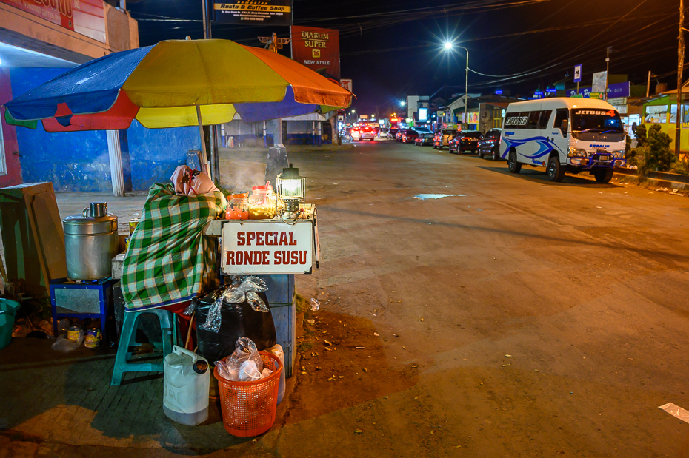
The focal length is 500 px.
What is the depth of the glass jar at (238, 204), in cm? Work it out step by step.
Edges: (237, 193), (237, 219)
Real size ≈ 21.7 cm
Apparent size = 219 - 193 = 26 px
Depth = focal length × real size / apparent size = 500 × 21.7 / 26 = 417.3 cm
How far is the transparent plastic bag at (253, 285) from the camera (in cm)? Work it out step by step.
Edges: (238, 287), (267, 287)
Real size ≈ 22.4 cm
Apparent size = 267 - 238 = 29 px
Depth = focal length × real size / apparent size = 500 × 22.4 / 29 = 386.2 cm
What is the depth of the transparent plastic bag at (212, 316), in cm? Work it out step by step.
Edges: (223, 296), (208, 330)
Real size ≈ 27.7 cm
Apparent size = √((223 - 208)² + (330 - 296)²) = 37 px
Depth = focal length × real size / apparent size = 500 × 27.7 / 37 = 374.3 cm
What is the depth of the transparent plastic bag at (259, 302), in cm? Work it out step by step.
Edges: (248, 291), (263, 312)
Real size ≈ 19.2 cm
Apparent size = √((263 - 248)² + (312 - 291)²) = 26 px
Depth = focal length × real size / apparent size = 500 × 19.2 / 26 = 369.2 cm
